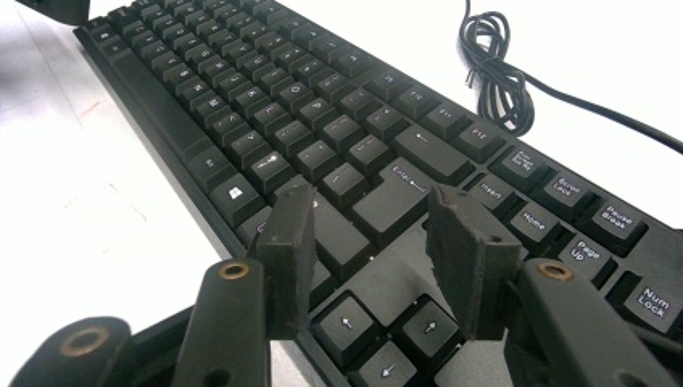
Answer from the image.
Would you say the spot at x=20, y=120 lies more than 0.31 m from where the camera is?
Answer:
No.
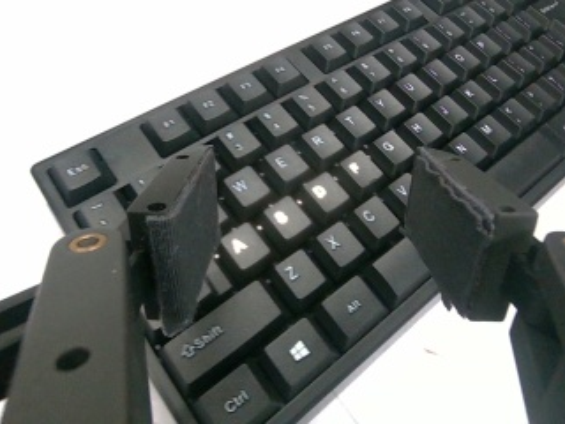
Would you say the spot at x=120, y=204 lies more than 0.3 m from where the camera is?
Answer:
No.
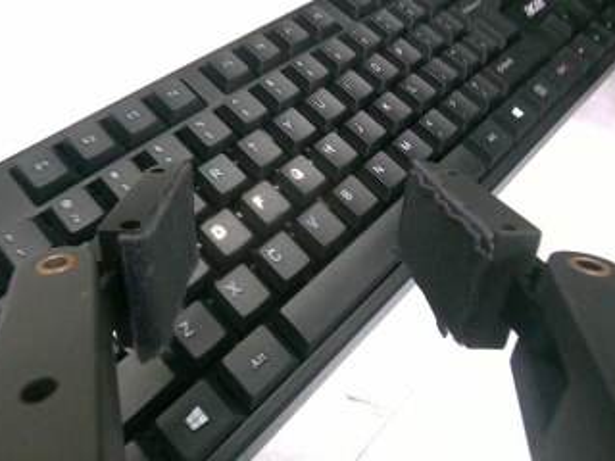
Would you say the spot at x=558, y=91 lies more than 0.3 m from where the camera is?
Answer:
No.
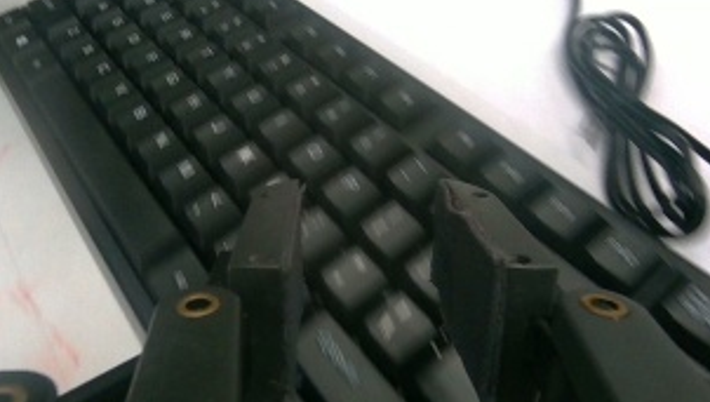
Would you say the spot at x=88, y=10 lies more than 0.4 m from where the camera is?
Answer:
No.
